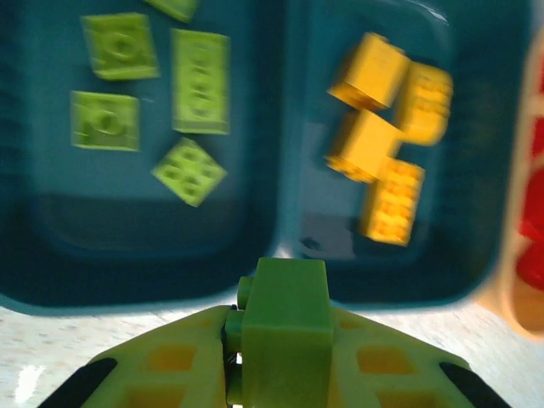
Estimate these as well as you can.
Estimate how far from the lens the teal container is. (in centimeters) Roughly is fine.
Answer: 22
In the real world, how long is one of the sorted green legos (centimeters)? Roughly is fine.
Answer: 6
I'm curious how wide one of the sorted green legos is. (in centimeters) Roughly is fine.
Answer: 4
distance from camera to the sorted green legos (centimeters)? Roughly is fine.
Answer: 22
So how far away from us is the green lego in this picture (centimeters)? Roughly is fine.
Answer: 8
